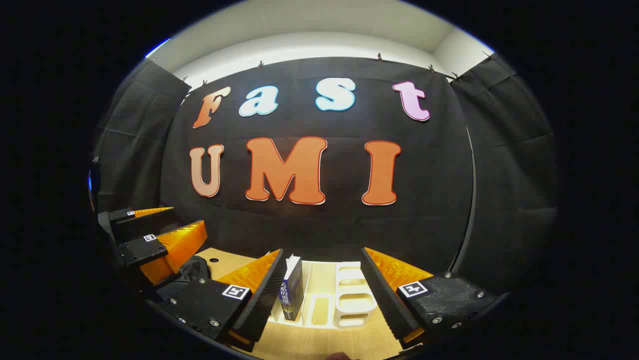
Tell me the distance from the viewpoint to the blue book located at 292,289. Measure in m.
0.305 m
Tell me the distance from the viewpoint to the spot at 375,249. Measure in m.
0.663 m
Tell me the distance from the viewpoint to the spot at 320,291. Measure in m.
0.464 m
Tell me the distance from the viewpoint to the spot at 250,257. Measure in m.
0.735 m
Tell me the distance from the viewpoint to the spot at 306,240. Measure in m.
0.686 m
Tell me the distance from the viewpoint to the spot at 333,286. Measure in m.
0.458 m
